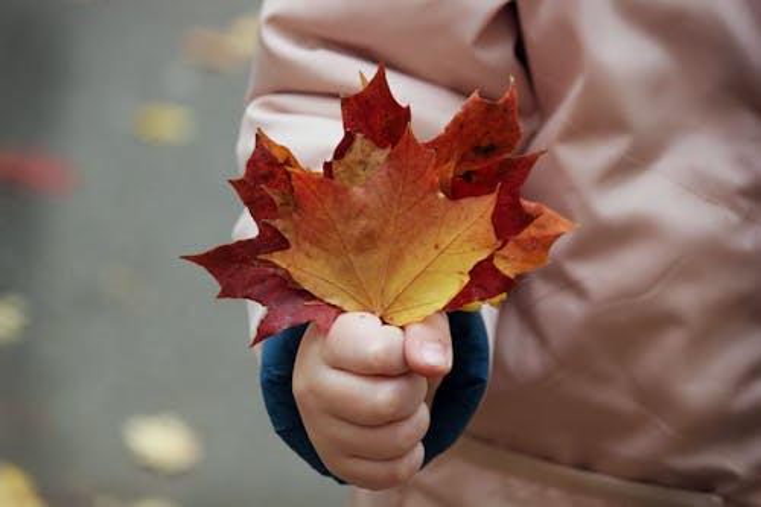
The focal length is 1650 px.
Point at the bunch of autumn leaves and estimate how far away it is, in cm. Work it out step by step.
Location: (387, 220)
Opposite edges: (189, 259), (521, 186)
Apparent size = √((521 - 189)² + (259 - 186)²) = 340 px
True size ≈ 12.3 cm
Depth = focal length · true size / apparent size = 1650 · 12.3 / 340 = 59.7 cm
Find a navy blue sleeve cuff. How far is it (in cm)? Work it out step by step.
Location: (443, 407)
Opposite edges: (264, 398), (486, 379)
Apparent size = √((486 - 264)² + (398 - 379)²) = 223 px
True size ≈ 8.8 cm
Depth = focal length · true size / apparent size = 1650 · 8.8 / 223 = 65.1 cm
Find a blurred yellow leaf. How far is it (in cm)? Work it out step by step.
Location: (162, 443)
Opposite edges: (124, 428), (200, 457)
Apparent size = √((200 - 124)² + (457 - 428)²) = 81 px
True size ≈ 6.0 cm
Depth = focal length · true size / apparent size = 1650 · 6.0 / 81 = 122.2 cm
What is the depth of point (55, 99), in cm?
163.0
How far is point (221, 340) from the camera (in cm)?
134.3
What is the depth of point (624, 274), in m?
0.706
